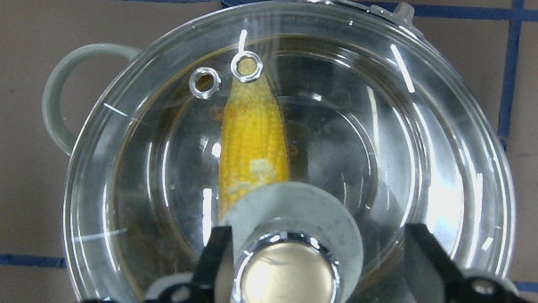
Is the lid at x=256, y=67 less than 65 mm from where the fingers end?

Nope.

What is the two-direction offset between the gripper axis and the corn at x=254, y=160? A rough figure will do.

Left 33 mm, up 4 mm.

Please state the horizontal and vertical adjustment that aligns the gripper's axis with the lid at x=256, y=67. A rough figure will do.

Left 30 mm, up 64 mm.

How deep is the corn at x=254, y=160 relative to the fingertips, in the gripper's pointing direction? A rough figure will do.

106 mm.

